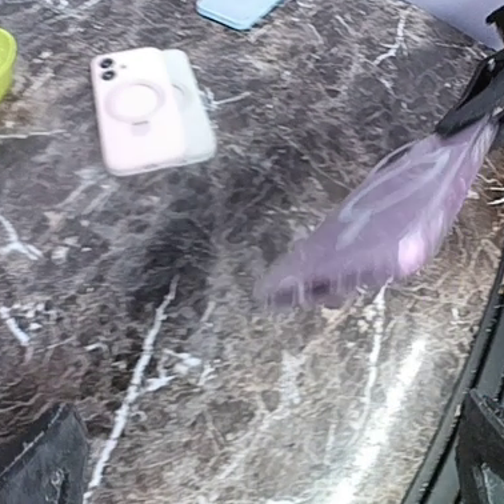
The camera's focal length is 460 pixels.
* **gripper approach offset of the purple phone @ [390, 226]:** 5.9 centimeters
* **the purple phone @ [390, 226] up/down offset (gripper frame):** up: 2.1 centimeters
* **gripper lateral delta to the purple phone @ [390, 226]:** right: 3.7 centimeters
